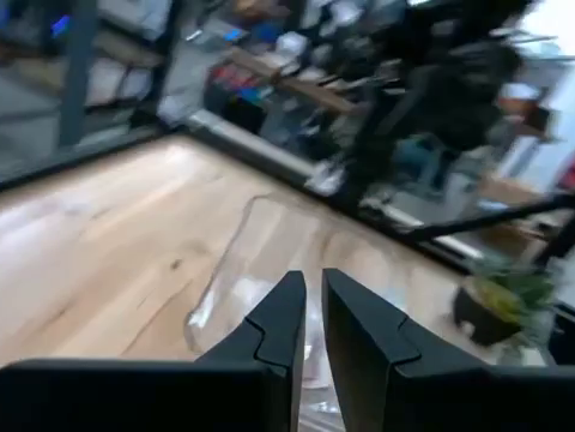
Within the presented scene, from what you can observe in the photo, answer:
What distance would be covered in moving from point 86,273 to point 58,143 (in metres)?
1.36

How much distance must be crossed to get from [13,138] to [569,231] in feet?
8.07

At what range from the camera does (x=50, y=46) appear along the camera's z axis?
6.253 feet

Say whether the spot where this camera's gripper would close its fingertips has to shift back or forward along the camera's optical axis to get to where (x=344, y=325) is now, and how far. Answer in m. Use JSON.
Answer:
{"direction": "back", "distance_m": 0.027}

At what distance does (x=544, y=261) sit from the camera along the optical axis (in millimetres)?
689

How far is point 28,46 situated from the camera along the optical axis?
1.81m

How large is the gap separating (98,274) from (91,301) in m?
0.04

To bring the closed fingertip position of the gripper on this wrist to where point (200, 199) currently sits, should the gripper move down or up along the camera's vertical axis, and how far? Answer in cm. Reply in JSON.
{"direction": "up", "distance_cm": 4.4}

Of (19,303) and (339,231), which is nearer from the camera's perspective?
(19,303)

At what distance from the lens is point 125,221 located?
0.46 meters

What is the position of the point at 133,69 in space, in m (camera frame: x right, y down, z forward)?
(-0.741, -0.705, 1.835)

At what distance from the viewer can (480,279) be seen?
0.55 meters

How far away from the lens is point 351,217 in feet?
2.47

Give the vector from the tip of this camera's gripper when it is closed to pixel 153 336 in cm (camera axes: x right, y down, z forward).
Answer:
(-12.6, 8.8, 23.2)

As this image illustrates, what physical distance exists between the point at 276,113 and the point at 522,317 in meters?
2.07

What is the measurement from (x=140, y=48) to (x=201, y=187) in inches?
61.26

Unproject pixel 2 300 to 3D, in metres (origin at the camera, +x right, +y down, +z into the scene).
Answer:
(-0.236, 0.070, 0.310)

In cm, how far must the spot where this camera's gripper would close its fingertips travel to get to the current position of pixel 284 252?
44.1

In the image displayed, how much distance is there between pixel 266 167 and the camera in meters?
0.77

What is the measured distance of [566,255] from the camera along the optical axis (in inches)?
26.72

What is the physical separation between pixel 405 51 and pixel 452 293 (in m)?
0.42

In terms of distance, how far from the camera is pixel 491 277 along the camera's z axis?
21.70 inches

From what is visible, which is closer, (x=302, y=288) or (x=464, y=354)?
(x=464, y=354)

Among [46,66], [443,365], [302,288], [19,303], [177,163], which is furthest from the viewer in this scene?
[46,66]

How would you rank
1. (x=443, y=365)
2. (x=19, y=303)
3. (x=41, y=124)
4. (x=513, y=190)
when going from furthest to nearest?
(x=513, y=190) → (x=41, y=124) → (x=19, y=303) → (x=443, y=365)

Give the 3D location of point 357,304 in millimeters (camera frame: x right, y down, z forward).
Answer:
(15, 18, 82)

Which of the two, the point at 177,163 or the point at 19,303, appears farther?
the point at 177,163
